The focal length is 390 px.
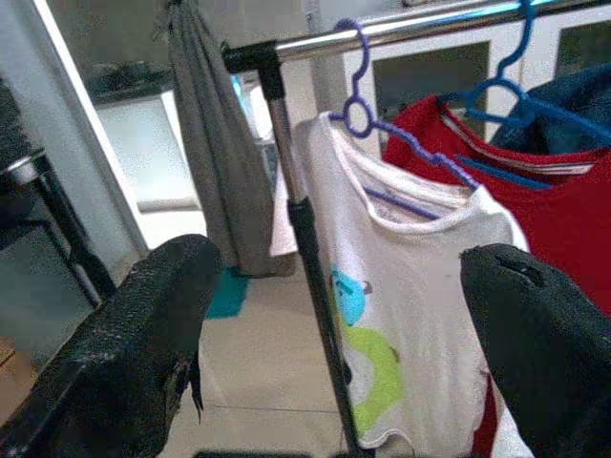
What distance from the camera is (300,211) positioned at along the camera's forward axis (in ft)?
1.392

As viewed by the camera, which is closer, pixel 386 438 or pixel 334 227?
pixel 334 227

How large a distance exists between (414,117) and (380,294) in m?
0.217

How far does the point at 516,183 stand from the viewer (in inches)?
13.34

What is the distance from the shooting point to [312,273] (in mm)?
483

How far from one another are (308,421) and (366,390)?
440 millimetres

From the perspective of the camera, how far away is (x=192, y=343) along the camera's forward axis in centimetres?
8.5

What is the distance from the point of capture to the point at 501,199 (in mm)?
350

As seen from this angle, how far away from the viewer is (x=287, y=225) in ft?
1.833

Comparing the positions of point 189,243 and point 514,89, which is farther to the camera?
point 514,89

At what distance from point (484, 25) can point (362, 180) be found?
17.1cm

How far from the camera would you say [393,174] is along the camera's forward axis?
0.374m

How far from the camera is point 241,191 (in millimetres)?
1244

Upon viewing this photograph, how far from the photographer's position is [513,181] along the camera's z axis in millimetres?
341

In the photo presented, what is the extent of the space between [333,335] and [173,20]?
3.121ft

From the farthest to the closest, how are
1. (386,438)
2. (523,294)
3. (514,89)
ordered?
1. (386,438)
2. (514,89)
3. (523,294)

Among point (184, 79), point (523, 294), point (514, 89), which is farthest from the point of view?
point (184, 79)

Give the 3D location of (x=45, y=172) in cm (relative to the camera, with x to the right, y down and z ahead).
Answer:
(-81.4, -18.0, 119.1)

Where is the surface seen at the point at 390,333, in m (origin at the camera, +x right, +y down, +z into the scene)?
(0.109, 0.138, 0.522)

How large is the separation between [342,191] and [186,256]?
35.4 centimetres

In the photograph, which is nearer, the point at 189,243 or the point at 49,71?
the point at 189,243

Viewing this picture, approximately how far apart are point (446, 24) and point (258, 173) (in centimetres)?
94.5

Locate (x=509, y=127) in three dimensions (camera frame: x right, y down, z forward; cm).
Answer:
(22.8, -11.8, 44.2)
